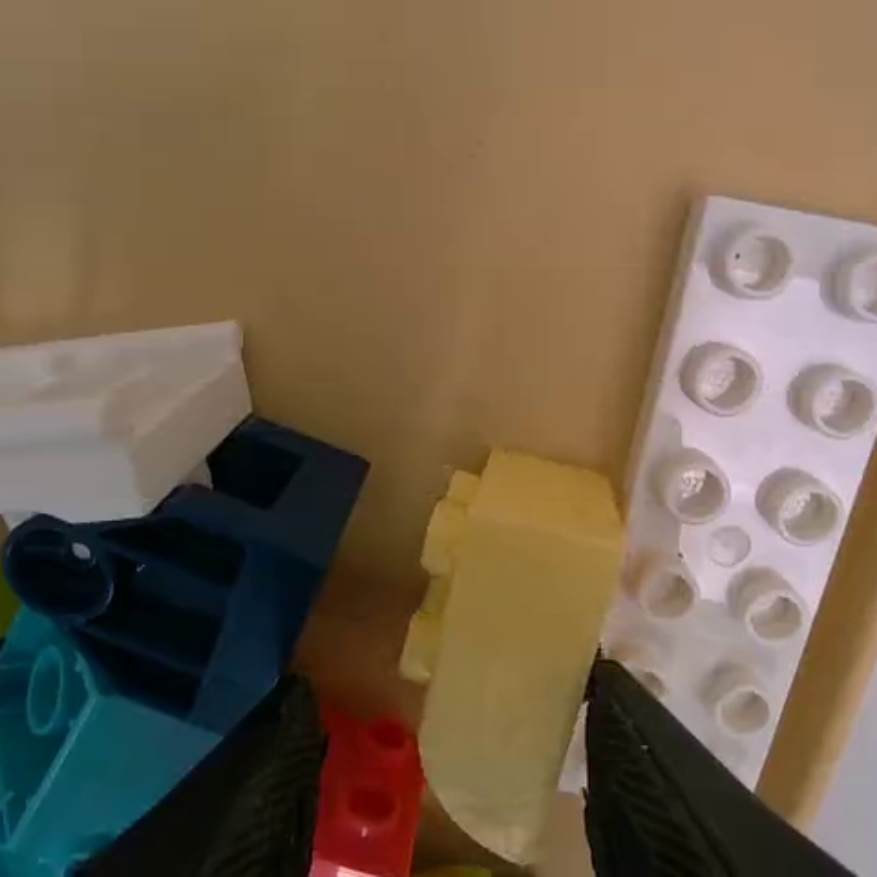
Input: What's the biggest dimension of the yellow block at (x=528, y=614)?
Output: approx. 53 millimeters
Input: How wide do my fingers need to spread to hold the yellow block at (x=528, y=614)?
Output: approx. 24 millimeters
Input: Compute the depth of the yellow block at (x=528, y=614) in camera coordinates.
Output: approx. 91 millimeters
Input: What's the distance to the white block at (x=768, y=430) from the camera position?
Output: approx. 104 millimeters
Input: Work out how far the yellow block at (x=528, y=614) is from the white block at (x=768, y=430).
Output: approx. 45 millimeters
